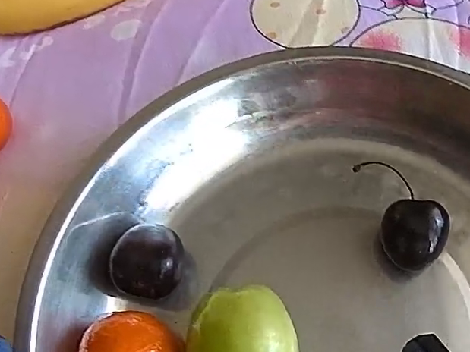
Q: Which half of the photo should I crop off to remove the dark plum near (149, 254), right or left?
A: left
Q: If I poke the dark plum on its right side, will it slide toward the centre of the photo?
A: no
